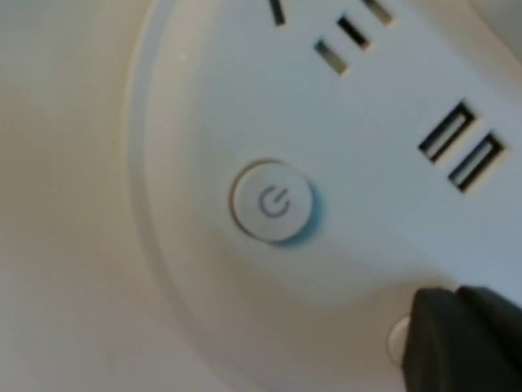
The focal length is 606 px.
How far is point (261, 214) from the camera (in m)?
0.110
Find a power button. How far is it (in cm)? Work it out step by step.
Pixel: (272, 202)
Edge pixels: (235, 185), (310, 218)
Apparent size = √((310 - 235)² + (218 - 185)²) = 82 px
True size ≈ 1.5 cm
Depth = focal length · true size / apparent size = 606 · 1.5 / 82 = 11.1 cm
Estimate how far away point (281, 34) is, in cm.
10.8
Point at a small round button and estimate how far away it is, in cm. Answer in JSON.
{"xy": [395, 341], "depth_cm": 11.7}
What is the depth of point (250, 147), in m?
0.109
